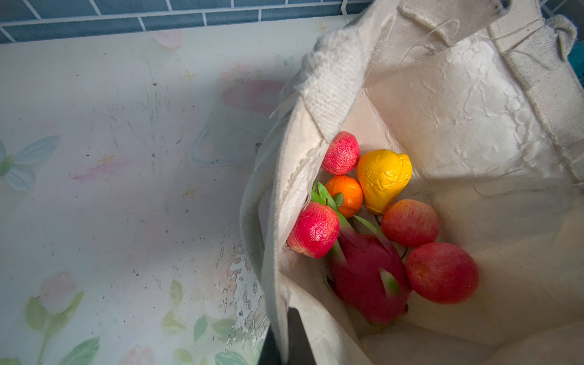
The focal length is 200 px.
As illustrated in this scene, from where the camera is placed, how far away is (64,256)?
273 mm

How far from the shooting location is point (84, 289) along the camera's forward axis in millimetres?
266

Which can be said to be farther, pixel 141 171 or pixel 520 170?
pixel 141 171

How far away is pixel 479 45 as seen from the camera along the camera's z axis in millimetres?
173

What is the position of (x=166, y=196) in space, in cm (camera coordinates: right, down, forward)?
(-18.2, -0.4, 31.6)

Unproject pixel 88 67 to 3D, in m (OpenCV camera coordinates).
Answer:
(-0.349, -0.222, 0.367)

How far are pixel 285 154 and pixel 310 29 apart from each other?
1.799 ft

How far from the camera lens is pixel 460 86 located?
0.196m

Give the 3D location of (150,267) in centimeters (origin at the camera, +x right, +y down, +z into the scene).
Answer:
(-18.6, 8.7, 28.4)

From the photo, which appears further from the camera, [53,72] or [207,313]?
[53,72]

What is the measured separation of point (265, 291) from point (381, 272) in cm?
17.3

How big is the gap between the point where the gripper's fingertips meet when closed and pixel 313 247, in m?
0.103

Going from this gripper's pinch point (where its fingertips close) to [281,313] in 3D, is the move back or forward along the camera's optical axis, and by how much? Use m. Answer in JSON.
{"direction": "back", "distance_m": 0.018}

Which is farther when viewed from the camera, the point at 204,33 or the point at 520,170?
the point at 204,33

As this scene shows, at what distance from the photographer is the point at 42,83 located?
1.134 feet

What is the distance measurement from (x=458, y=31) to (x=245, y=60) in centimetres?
38.2

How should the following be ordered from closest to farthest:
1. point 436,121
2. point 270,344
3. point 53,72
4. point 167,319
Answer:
point 270,344 < point 436,121 < point 167,319 < point 53,72

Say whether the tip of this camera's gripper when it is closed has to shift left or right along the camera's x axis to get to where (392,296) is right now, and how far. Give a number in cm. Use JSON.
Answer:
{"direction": "right", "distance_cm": 11.0}

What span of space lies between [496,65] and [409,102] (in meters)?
0.075

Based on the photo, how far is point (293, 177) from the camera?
8.7 centimetres

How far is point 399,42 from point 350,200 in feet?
0.495

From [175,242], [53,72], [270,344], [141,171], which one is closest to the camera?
[270,344]

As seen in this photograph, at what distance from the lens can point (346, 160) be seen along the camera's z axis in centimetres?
26.0

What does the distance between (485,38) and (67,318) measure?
20.33 inches

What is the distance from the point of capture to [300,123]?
0.273 feet

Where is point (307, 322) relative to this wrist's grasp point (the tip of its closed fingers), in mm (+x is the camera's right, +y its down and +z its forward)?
(12, 5, 6)

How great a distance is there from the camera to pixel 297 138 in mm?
84
